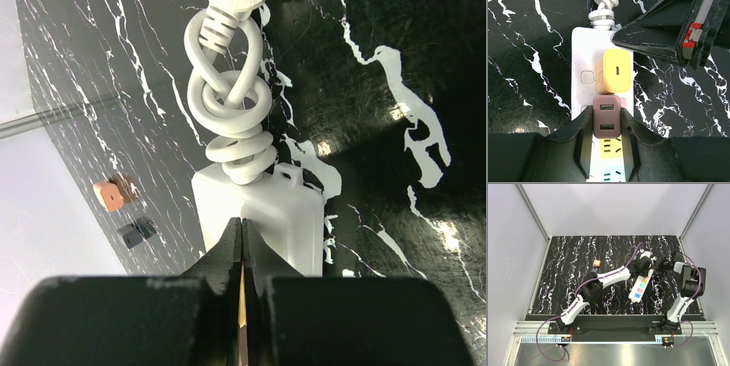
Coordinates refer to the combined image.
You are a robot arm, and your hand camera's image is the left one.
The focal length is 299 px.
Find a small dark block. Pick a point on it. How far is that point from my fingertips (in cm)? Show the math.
Where the fingertips would meet: at (242, 225), depth ≈ 14.9 cm
Small dark block: at (132, 235), depth ≈ 48.9 cm
Forward = object depth − fingertip depth = 48.9 − 14.9 = 34.0 cm
Right of the fingertips ≈ -18.6 cm
Down from the fingertips ≈ 6.2 cm
Total distance = √(forward² + right² + down²) = √(34.0² + (-18.6)² + 6.2²) = 39.2 cm
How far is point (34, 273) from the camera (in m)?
0.789
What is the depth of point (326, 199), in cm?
14.7
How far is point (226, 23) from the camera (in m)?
0.120
